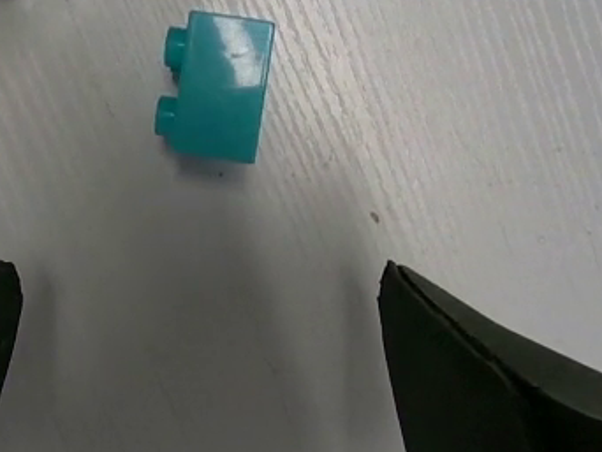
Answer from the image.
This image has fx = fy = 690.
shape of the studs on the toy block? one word Cylindrical
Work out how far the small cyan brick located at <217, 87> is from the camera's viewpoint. 14.9 cm.
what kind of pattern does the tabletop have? It has a faint wood-grain pattern of thin streaks running diagonally.
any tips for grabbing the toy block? Close the jaws on two opposite flat faces rather than on the studs so it doesn't twist or slip.
